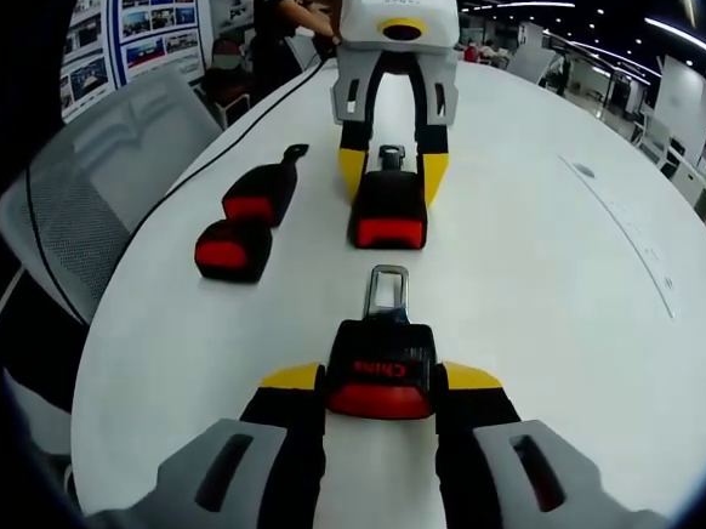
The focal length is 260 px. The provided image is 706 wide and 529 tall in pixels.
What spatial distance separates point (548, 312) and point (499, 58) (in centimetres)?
560.6

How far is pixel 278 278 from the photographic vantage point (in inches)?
7.42

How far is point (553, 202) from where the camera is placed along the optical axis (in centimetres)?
22.7

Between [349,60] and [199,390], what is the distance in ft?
0.832

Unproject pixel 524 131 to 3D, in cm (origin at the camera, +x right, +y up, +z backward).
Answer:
(33.1, 25.6, -36.7)

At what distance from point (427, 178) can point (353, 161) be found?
6.1cm

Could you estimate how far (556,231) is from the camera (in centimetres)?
19.8

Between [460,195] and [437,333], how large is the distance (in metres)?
0.152

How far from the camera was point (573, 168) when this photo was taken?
0.930ft

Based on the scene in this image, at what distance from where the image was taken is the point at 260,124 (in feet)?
1.404

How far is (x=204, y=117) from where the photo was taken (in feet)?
1.256

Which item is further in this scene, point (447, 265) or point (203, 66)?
point (203, 66)

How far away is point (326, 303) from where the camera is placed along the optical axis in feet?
0.565

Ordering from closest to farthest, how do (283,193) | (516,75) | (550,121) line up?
(283,193) → (550,121) → (516,75)

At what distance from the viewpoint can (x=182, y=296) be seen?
0.597 feet

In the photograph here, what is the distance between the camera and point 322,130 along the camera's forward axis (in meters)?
0.367

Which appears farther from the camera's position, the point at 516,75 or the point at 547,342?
the point at 516,75

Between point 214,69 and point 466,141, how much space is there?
209.7 centimetres

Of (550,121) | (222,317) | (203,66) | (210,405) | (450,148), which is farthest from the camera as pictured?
(203,66)

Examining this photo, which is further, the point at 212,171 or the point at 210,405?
the point at 212,171

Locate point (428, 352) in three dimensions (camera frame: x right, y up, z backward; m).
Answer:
(0.034, -0.041, -0.110)

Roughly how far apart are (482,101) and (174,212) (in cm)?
68.7

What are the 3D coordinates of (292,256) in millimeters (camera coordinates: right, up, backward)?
(-48, 6, -201)
